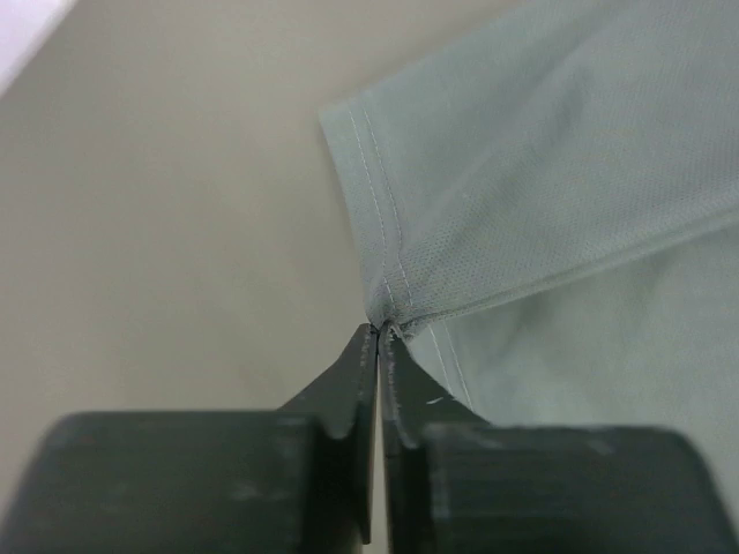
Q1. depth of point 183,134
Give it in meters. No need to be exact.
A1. The camera is 0.24 meters from point 183,134.

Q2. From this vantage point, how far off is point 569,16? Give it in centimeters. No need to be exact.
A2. Roughly 17 centimeters.

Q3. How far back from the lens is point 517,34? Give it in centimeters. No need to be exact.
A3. It's about 18 centimeters away.

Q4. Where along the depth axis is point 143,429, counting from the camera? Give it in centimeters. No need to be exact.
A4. Approximately 3 centimeters.

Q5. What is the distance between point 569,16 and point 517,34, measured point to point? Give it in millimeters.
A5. I'd say 20 millimeters.

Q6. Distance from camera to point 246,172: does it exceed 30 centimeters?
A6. nope

